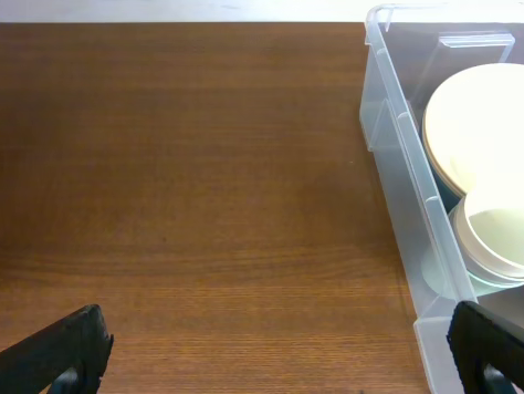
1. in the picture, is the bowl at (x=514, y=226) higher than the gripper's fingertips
yes
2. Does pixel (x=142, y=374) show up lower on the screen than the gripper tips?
yes
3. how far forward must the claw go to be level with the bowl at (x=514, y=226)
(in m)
0.156 m
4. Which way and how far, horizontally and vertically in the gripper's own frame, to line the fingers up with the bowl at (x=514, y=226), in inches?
right by 6.7 in, then down by 2.5 in
